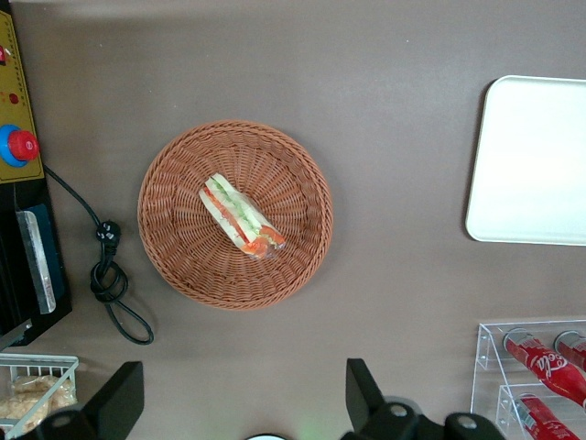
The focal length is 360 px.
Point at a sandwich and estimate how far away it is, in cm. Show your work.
Position in the image: (239, 216)
Edges: (224, 231), (253, 205)
Size in pixels = √((253 - 224)² + (231 - 205)²) = 39 px
Real size ≈ 5.5 cm
Depth = focal length · real size / size in pixels = 360 · 5.5 / 39 = 50.8 cm
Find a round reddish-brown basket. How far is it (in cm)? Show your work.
Position in the image: (174, 247)
Edges: (137, 215), (332, 215)
Size in pixels = 332 - 137 = 195 px
Real size ≈ 29.4 cm
Depth = focal length · real size / size in pixels = 360 · 29.4 / 195 = 54.3 cm
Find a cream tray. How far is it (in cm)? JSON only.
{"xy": [536, 160], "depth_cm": 58.4}
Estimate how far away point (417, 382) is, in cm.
65.7
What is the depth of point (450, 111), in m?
0.567
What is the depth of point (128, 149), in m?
0.565
